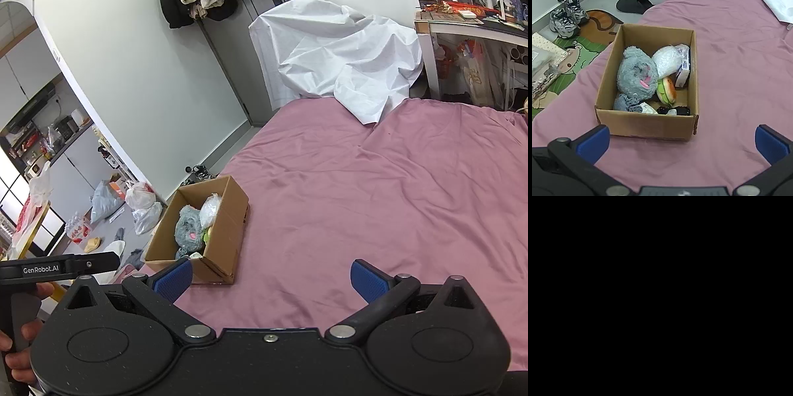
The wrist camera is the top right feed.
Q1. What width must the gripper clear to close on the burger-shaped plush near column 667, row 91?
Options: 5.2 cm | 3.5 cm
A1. 3.5 cm

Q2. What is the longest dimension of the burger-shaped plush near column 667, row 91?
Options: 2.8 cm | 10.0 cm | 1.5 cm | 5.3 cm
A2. 5.3 cm

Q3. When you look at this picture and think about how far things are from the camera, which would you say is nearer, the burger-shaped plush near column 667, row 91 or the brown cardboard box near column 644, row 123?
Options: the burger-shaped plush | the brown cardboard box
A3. the brown cardboard box

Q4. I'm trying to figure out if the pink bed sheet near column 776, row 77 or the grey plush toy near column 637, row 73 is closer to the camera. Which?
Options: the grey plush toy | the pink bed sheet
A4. the grey plush toy

